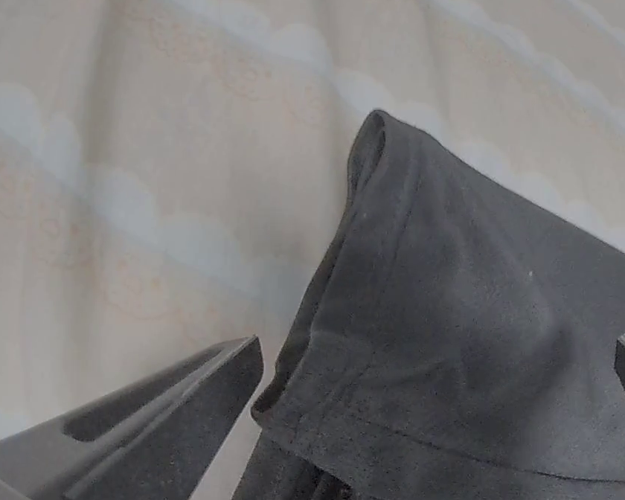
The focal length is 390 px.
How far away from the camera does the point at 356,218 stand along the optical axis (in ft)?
0.360

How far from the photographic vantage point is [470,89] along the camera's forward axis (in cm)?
14.1

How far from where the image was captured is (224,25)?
0.128 m

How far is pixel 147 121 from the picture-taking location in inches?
4.81

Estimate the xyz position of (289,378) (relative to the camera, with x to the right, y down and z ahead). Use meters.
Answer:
(-0.007, 0.033, 0.101)

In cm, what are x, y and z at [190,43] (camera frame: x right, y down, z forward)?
(-4.7, -7.0, 12.7)

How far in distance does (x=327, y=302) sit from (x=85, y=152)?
8.8cm

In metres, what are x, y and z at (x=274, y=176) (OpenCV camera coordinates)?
(-0.013, -0.023, 0.126)

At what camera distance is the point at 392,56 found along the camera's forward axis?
137 millimetres

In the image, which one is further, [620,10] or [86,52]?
[620,10]

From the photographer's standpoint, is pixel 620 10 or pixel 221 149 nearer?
pixel 221 149

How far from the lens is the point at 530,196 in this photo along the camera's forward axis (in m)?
0.137

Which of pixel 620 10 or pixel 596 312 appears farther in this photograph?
pixel 620 10

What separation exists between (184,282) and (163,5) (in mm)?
98

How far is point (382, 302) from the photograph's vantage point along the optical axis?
0.355ft

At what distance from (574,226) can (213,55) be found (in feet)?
0.505

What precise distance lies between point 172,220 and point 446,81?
0.113m

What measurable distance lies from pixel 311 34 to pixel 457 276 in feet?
0.334

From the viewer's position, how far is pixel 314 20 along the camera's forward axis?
133 millimetres

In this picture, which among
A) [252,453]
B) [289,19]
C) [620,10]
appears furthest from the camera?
[620,10]

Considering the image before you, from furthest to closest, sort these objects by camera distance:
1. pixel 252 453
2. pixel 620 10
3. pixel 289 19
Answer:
1. pixel 620 10
2. pixel 289 19
3. pixel 252 453

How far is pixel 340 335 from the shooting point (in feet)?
0.345

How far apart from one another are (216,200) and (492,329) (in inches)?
3.66
